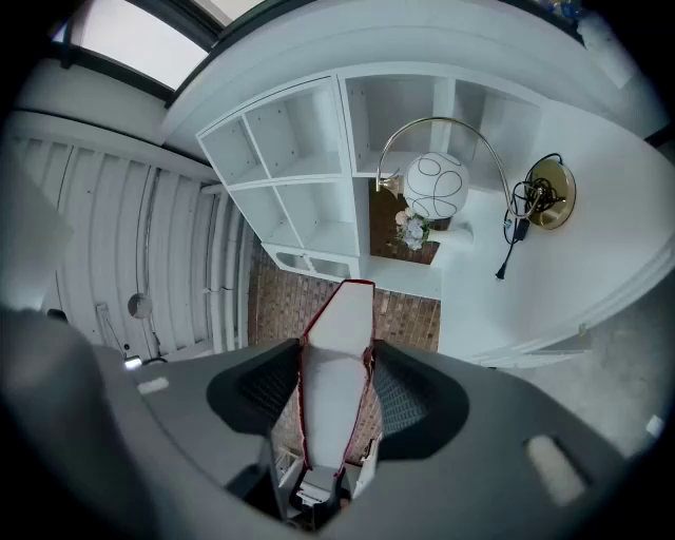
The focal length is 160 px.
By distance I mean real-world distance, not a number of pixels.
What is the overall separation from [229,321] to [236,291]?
32.3 cm

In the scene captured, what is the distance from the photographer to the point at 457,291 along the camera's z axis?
0.674 metres

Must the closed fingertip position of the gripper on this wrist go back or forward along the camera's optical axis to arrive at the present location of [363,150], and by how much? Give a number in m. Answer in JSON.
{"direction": "forward", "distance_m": 0.357}

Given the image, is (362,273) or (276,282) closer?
(362,273)

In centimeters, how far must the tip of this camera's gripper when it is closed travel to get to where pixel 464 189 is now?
31.2

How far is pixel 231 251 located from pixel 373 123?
59.64 inches

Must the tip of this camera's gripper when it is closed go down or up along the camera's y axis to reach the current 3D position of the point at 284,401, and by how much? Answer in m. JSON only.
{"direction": "down", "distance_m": 0.028}

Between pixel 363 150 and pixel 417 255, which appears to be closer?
pixel 363 150

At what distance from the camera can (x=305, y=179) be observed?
20.60 inches

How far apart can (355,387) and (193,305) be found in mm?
2077

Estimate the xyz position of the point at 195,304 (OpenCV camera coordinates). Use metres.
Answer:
(-1.577, 0.436, 1.393)

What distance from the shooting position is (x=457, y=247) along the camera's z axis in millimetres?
619

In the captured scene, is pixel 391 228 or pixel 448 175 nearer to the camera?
pixel 448 175

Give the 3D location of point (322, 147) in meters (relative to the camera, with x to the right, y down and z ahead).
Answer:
(-0.072, -0.530, 0.621)

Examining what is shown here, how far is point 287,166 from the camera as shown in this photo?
60.5 centimetres

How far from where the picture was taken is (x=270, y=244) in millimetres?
964

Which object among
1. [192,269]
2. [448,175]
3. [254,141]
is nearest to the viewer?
[448,175]

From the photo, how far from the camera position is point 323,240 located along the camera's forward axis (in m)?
0.897

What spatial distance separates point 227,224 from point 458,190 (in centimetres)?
166.9

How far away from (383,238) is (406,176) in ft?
3.156

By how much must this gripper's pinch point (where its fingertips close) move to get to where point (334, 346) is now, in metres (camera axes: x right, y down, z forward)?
(0.005, -0.004, -0.016)

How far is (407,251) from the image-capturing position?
3.775 ft

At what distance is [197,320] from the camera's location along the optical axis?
4.635 ft

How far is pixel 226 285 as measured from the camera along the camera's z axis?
1.395 metres

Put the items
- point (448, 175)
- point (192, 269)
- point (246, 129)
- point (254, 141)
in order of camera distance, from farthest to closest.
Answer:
point (192, 269)
point (246, 129)
point (254, 141)
point (448, 175)

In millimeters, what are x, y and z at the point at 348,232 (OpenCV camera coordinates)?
(59, -187, 906)

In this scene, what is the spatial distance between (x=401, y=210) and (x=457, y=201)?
39.73 inches
